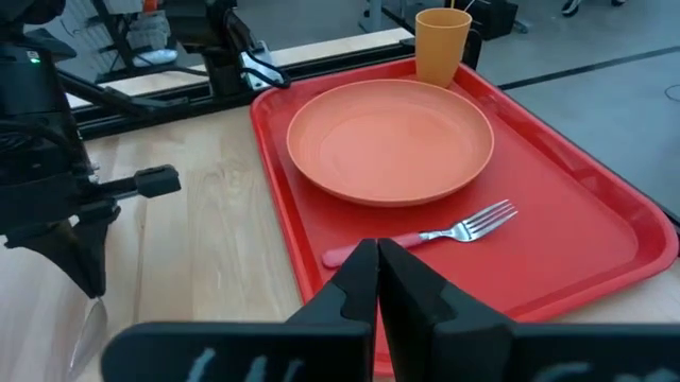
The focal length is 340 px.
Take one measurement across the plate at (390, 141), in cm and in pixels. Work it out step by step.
Physical size ≈ 23.9 cm
Edges: (287, 143), (493, 143)
Apparent size = 493 − 287 = 206 px
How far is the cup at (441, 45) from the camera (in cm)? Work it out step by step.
Physical size ≈ 6.9 cm
Edges: (415, 39), (462, 51)
Apparent size = √((462 − 415)² + (51 − 39)²) = 49 px
Depth = focal length × physical size / apparent size = 340 × 6.9 / 49 = 47.9 cm
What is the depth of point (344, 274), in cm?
7.8
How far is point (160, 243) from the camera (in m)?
0.356
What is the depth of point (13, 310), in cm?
31.0
